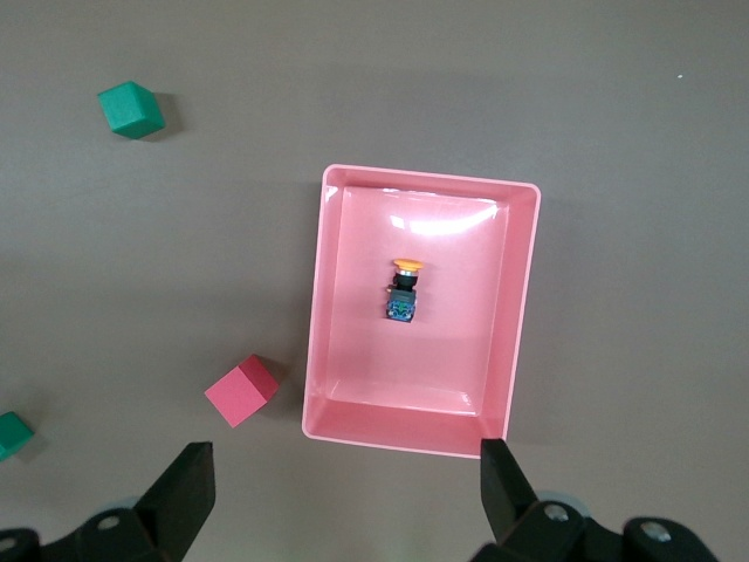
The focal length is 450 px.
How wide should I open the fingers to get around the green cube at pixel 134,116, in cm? Around 6.5 cm across.
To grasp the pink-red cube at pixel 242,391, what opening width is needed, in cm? About 7.9 cm.
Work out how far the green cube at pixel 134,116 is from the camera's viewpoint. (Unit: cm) It's 55.4 cm away.
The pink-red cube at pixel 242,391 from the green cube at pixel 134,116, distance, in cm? About 36.8 cm, straight-line.
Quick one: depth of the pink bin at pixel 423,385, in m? Close to 0.626 m.
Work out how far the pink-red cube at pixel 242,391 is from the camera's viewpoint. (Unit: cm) The camera is 57.8 cm from the pink-red cube at pixel 242,391.
